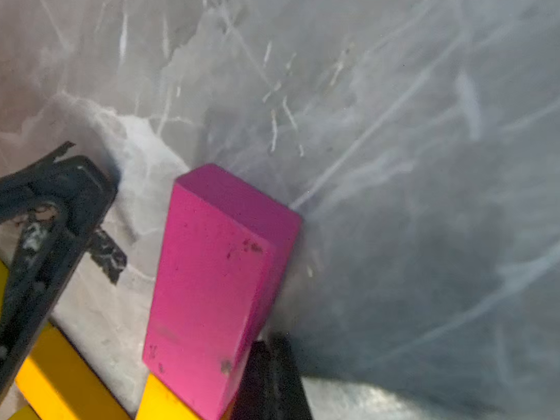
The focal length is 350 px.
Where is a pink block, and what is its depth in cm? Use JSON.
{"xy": [229, 239], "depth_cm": 7.9}
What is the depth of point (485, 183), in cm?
6.3
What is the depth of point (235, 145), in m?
0.09
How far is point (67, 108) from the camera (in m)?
0.12
